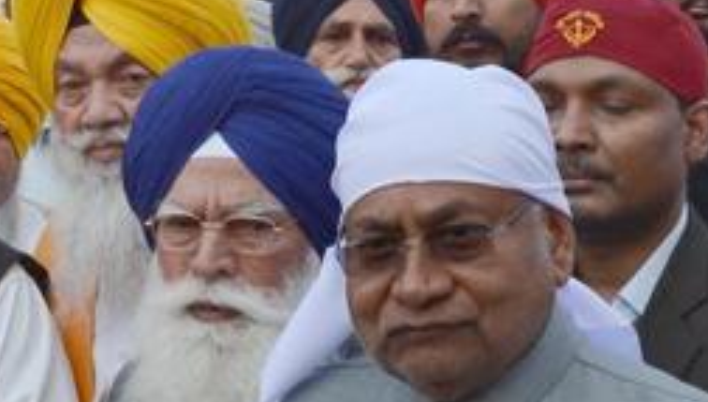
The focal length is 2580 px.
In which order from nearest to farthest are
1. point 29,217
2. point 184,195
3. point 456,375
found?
point 456,375
point 184,195
point 29,217

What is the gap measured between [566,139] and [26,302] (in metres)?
0.69

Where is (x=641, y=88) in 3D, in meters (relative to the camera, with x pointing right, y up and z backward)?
(0.35, 0.14, -3.15)

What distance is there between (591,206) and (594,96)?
0.49 ft

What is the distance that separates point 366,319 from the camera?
2.19 meters

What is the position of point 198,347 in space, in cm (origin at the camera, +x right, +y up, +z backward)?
(-16, -15, -267)

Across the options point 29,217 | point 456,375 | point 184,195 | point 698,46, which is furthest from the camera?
point 29,217

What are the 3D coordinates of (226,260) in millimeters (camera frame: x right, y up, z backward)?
(-133, -61, -2691)

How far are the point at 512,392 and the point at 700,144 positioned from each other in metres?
1.28

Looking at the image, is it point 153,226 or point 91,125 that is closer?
point 153,226

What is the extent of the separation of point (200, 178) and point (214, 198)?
0.09 feet

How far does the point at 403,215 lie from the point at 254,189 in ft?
1.74

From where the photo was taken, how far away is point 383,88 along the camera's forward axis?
7.48 feet

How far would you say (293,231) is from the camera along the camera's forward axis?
2.71 meters

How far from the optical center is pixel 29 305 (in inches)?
115

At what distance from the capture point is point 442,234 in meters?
2.19

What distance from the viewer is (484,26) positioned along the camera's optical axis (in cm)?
413

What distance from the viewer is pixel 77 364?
10.9 feet

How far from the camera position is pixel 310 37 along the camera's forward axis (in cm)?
406

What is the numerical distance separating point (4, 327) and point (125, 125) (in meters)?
0.76

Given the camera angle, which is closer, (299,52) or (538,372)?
(538,372)

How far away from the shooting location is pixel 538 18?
13.8 ft

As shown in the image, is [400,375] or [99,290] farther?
[99,290]
